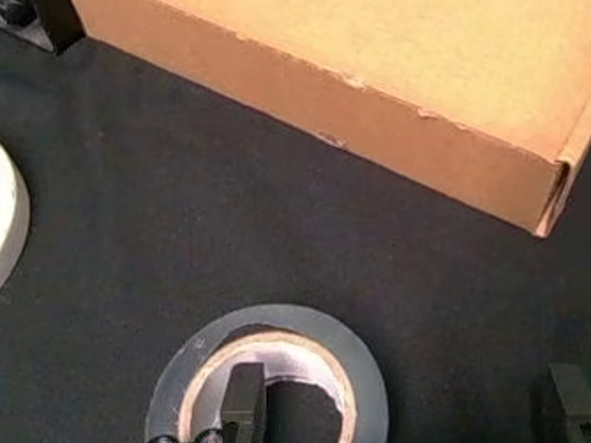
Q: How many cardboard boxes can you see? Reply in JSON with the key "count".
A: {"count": 1}
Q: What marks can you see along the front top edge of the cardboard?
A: The edge has small scuffs and torn spots where the surface is worn.
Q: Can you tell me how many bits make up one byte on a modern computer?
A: Eight bits
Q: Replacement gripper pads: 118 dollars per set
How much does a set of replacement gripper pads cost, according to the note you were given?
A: A set of replacement gripper pads costs 118 dollars.
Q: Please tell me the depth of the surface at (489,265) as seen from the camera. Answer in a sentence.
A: The camera is 8.4 inches from the surface at (489,265).
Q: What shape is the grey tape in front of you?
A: A round ring
